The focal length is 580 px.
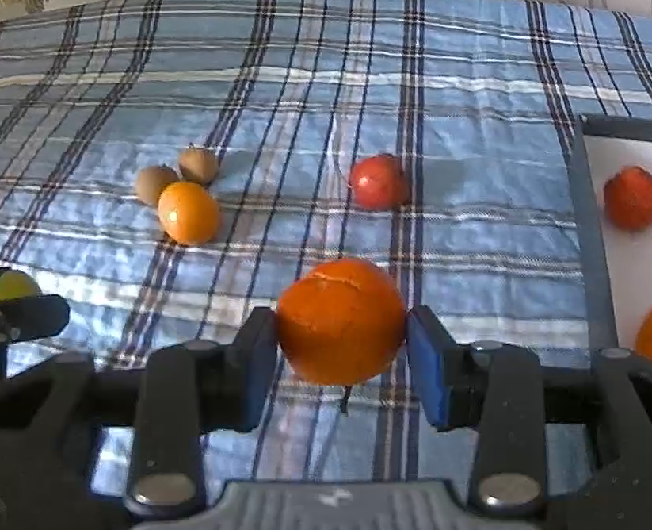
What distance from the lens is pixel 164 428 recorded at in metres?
0.072

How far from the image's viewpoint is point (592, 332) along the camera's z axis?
0.244m

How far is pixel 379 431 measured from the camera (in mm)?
229

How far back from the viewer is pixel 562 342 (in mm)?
252

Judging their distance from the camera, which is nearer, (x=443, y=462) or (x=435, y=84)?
(x=443, y=462)

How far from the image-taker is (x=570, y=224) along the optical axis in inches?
11.93

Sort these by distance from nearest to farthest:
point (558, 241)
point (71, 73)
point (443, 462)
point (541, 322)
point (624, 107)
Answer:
point (443, 462) < point (541, 322) < point (558, 241) < point (624, 107) < point (71, 73)

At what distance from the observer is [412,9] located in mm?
454

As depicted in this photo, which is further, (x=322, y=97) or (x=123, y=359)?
(x=322, y=97)

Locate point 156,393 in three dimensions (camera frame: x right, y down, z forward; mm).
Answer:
(-24, 19, 81)

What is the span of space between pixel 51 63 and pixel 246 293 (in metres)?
0.351

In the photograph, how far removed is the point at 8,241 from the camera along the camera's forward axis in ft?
1.080

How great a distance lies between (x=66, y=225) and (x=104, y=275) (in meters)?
0.056

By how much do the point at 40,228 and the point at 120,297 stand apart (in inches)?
3.48

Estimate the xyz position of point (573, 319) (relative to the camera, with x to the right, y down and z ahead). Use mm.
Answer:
(116, 28, 261)

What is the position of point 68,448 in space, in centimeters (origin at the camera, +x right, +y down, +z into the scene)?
(-3.2, 2.4, 6.7)

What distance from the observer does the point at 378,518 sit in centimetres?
5.7

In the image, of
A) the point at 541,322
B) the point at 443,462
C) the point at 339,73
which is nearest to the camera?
the point at 443,462

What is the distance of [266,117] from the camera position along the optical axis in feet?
1.301

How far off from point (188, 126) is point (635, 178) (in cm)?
29.2

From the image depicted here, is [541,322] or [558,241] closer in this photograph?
[541,322]

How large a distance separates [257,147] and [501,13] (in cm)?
24.8

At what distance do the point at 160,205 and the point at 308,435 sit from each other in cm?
15.4
